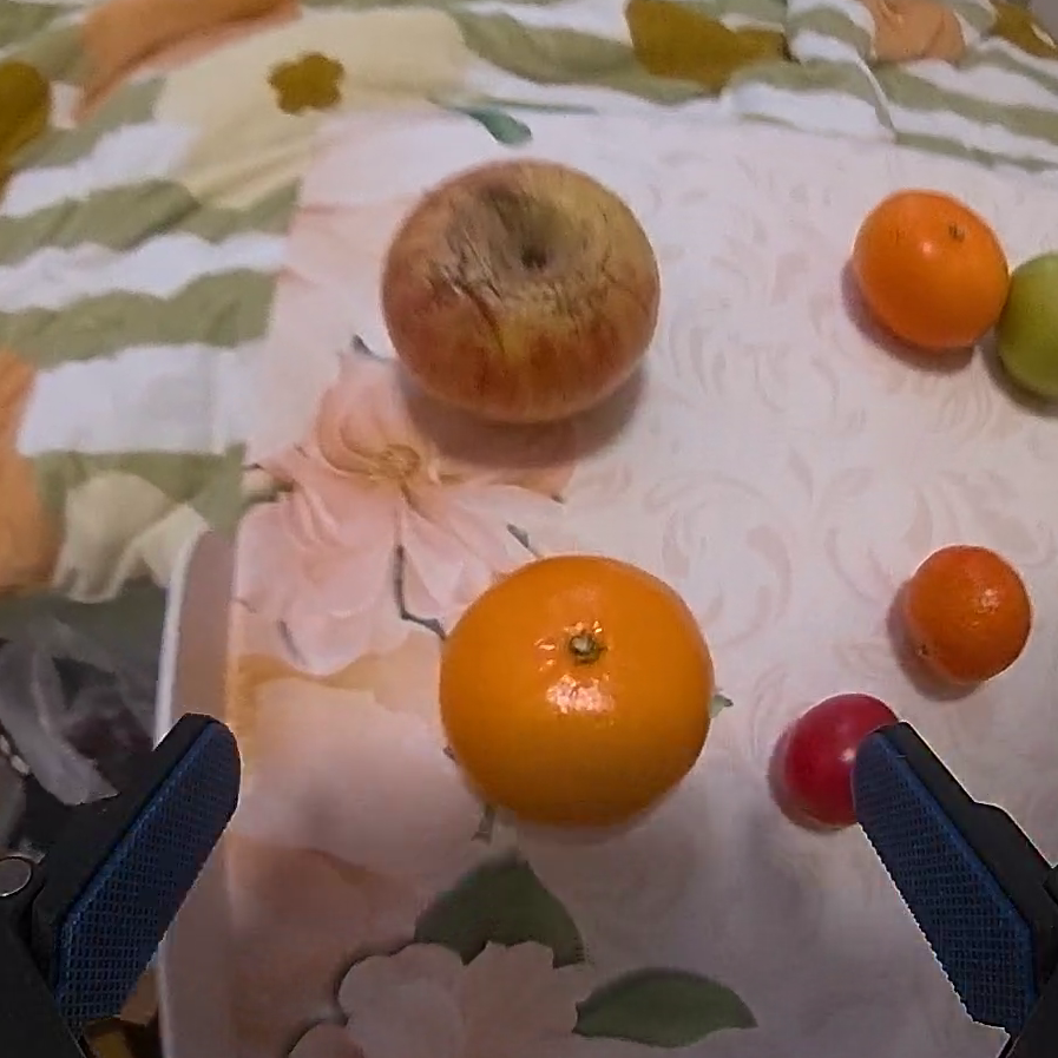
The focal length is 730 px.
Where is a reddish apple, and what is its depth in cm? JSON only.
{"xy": [520, 306], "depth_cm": 16.0}
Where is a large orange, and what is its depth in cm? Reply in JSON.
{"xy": [573, 689], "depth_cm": 13.2}
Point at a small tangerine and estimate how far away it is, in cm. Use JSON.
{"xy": [966, 611], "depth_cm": 16.0}
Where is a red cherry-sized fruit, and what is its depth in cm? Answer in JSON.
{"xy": [826, 776], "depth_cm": 15.0}
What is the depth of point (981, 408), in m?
0.223
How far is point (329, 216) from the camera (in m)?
0.238
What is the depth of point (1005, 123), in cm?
64.4
